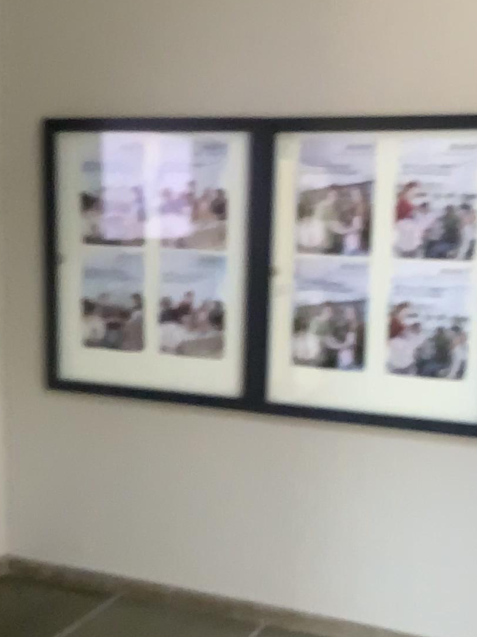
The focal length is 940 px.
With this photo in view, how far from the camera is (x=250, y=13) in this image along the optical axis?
3.60 meters

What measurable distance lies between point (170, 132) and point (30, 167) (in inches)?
27.5

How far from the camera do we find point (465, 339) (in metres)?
3.40

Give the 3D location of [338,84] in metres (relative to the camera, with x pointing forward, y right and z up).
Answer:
(3.50, 0.36, 0.85)

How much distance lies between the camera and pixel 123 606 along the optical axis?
3857 mm

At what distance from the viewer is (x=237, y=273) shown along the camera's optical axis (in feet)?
12.2

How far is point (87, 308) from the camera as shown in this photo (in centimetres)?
402

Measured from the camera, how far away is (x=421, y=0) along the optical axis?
11.0 ft

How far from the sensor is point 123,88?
3845 millimetres

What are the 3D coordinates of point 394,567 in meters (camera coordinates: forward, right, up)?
(3.57, 0.60, -0.96)

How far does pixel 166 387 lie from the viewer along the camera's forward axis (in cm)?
387

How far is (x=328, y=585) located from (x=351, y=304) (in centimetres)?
112

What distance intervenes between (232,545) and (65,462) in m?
0.84

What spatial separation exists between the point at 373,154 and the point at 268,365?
0.89 m

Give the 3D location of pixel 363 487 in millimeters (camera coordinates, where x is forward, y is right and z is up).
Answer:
(3598, 484, -653)

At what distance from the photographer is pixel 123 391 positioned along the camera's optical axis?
3963mm
